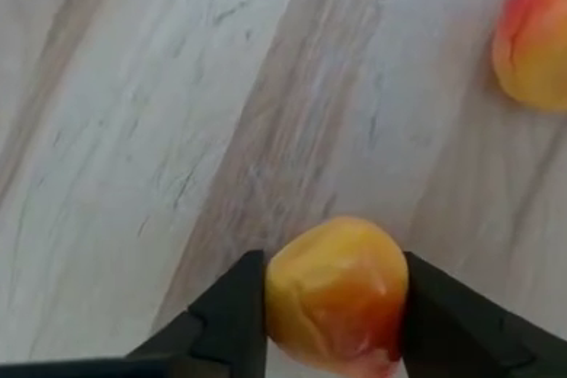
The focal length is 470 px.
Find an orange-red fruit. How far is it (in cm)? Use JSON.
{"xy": [338, 271], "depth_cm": 8.5}
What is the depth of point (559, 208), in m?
0.113
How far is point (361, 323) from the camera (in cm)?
8.4
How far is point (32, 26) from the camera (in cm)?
10.6
